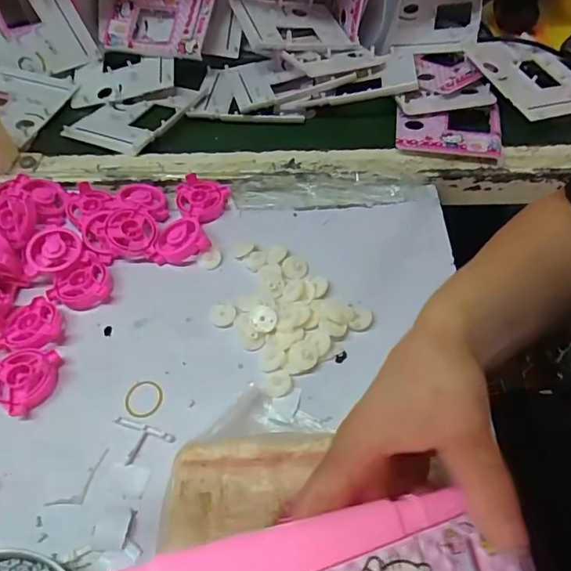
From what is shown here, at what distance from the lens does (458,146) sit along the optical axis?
511mm

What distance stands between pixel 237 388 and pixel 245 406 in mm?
29

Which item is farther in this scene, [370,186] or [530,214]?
[370,186]

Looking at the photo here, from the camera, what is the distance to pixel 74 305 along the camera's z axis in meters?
0.46

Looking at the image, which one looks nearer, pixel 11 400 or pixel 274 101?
pixel 11 400

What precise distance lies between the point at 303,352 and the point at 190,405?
97 mm

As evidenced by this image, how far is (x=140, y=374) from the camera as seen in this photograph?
412mm

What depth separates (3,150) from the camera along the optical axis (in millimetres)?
537

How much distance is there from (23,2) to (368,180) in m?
0.49

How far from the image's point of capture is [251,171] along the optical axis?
0.53m

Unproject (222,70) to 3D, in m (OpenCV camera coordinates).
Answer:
(-0.086, -0.292, 0.665)

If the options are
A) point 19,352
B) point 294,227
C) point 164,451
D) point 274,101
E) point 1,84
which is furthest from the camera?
point 1,84

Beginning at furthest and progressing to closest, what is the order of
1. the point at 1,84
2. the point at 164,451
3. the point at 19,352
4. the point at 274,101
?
the point at 1,84, the point at 274,101, the point at 19,352, the point at 164,451

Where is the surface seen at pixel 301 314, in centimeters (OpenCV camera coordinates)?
(1.3, 2.4, 42.1)

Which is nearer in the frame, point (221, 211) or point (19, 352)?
point (19, 352)

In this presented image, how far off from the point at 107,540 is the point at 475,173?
458 mm

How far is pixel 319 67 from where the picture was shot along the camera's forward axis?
1.903 feet

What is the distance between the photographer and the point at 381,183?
0.51 metres

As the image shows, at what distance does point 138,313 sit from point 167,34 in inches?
16.52

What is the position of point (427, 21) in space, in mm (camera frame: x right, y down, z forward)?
(193, -359, 653)

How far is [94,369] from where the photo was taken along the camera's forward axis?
0.42 m

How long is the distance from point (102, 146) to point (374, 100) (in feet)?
1.05

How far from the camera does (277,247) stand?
1.555ft
